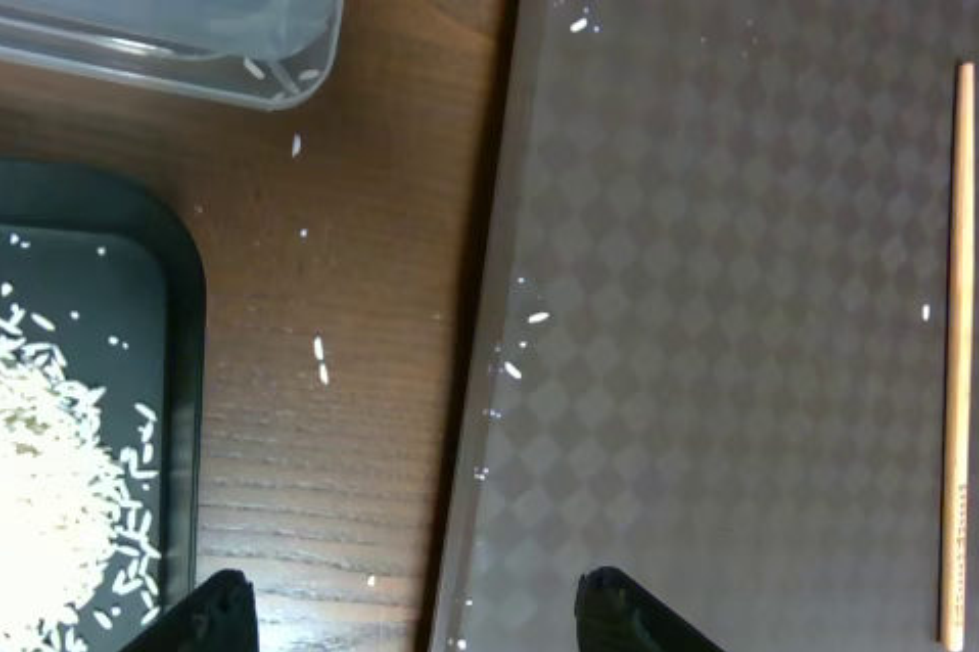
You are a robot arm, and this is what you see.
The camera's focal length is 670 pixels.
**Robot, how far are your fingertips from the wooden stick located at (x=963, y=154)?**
304 millimeters

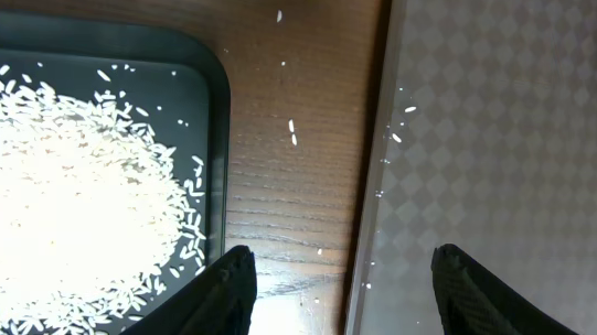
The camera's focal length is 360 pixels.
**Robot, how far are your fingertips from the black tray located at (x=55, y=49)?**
161 millimeters

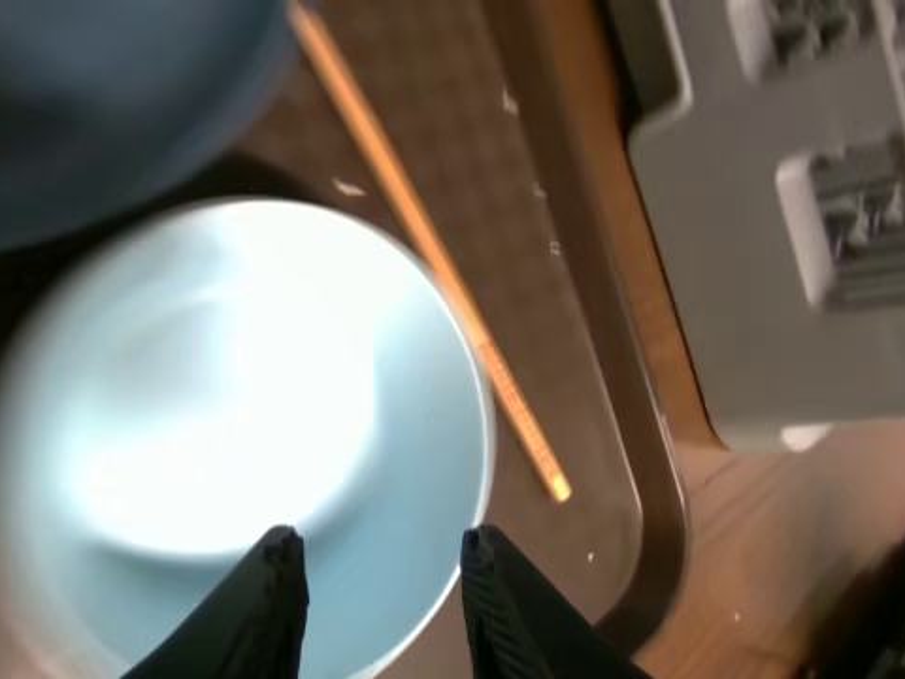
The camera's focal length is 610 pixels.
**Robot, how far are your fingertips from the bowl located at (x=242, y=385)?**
100 millimeters

